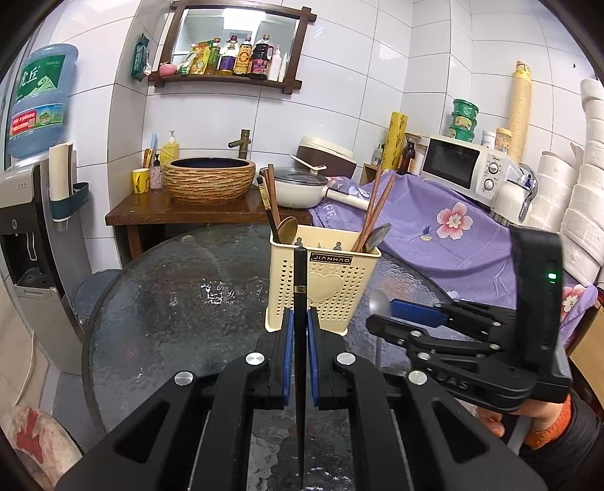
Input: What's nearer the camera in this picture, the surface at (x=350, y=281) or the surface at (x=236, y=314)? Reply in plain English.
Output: Of the surface at (x=350, y=281) and the surface at (x=236, y=314), the one in front from the camera's view is the surface at (x=350, y=281).
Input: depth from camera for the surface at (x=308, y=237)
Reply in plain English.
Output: The camera is separated from the surface at (x=308, y=237) by 34.5 cm.
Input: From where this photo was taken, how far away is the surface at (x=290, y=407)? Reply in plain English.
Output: Measured from the camera, the surface at (x=290, y=407) is 24.0 cm away.
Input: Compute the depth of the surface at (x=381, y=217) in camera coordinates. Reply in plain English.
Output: By my estimate, the surface at (x=381, y=217) is 89.7 cm from the camera.
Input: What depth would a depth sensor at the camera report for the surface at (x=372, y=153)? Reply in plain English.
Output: Relative to the camera, the surface at (x=372, y=153) sits at a depth of 133.4 cm.
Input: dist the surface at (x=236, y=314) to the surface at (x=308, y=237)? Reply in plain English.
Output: The actual distance between the surface at (x=236, y=314) and the surface at (x=308, y=237) is close to 17.6 cm.
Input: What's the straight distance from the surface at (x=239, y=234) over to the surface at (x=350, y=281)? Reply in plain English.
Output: The surface at (x=350, y=281) lies at a distance from the surface at (x=239, y=234) of about 42.3 cm.
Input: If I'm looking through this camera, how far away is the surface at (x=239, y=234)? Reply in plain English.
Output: The range from the camera to the surface at (x=239, y=234) is 64.1 cm.
